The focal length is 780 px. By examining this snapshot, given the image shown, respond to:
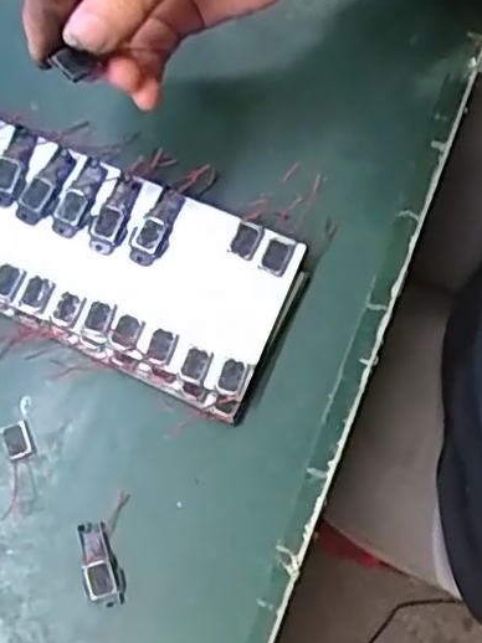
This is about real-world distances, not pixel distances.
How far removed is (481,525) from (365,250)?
0.638 ft

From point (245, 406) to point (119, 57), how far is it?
162 mm

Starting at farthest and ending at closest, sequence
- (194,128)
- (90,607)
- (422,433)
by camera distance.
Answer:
(422,433) → (194,128) → (90,607)

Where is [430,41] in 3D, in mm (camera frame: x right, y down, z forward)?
(99, -147, 404)

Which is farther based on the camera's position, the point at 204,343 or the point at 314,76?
the point at 314,76

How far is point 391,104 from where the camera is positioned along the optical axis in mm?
395

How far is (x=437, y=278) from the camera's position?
0.521 m

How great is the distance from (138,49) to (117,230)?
0.279ft

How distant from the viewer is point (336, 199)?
1.263ft

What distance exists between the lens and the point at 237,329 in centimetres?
36.5

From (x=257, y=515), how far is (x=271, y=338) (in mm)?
84

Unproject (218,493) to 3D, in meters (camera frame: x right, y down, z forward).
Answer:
(-0.011, 0.081, 0.366)

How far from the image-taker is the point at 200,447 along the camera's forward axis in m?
0.369

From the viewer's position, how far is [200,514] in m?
0.365

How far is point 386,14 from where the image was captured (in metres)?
0.405

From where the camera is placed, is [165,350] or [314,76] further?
[314,76]

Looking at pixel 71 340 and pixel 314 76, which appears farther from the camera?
pixel 314 76

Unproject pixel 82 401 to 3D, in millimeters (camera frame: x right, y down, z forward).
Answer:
(-75, 38, 377)

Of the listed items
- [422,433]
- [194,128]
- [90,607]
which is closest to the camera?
[90,607]

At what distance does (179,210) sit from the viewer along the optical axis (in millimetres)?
373

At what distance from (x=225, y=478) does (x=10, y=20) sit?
0.280 metres

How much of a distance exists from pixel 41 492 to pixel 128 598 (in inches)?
2.54

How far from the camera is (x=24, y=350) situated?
1.255ft
